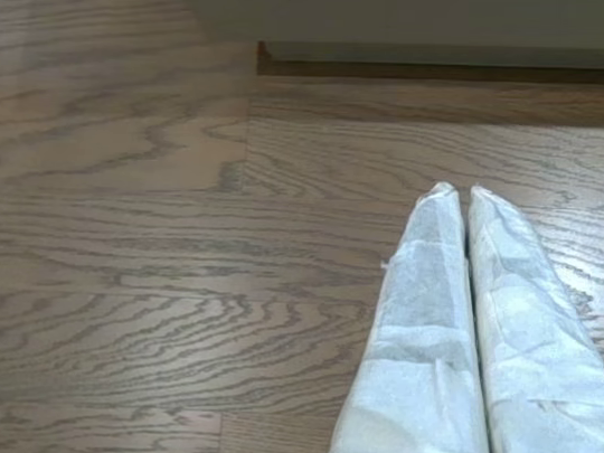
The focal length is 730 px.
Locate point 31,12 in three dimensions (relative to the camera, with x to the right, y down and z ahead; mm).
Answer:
(-351, -282, 1023)

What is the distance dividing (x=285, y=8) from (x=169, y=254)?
327mm

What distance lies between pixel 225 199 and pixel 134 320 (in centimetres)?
18.1

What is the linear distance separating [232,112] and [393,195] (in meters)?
0.232

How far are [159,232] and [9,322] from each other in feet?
0.684

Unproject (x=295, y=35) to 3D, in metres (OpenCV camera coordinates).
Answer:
(-0.003, -0.217, 0.840)

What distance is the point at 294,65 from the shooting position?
3.095 ft

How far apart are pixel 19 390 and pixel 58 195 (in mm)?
241

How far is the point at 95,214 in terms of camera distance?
93.8cm

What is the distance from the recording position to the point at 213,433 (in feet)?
2.786

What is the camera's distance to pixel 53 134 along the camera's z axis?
0.974 metres

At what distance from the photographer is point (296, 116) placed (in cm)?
92.6

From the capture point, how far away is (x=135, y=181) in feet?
3.086

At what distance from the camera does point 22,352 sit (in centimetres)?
90.8

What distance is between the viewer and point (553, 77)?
2.910ft

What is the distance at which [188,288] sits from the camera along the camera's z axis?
896 millimetres

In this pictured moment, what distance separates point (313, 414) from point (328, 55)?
0.439 meters

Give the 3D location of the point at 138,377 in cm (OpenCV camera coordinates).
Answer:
(-18.8, 17.9, 88.0)
